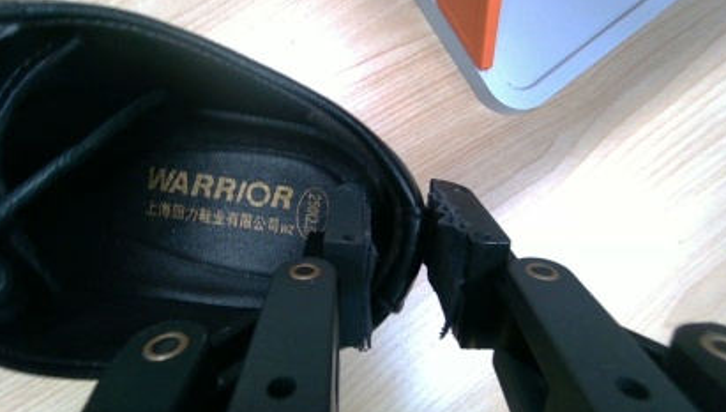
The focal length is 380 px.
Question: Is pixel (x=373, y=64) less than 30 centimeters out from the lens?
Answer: yes

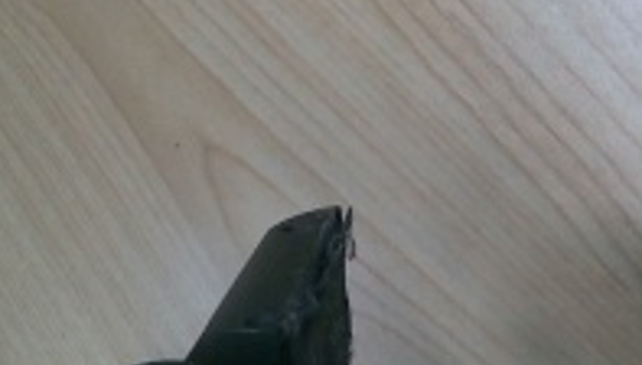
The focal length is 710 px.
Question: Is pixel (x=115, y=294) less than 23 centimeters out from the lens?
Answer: yes

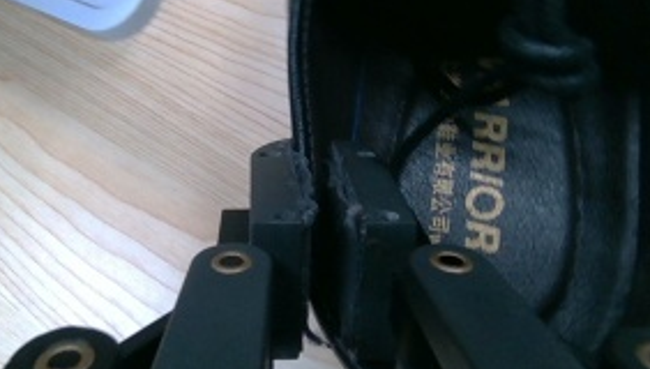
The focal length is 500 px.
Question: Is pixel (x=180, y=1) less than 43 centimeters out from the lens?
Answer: yes

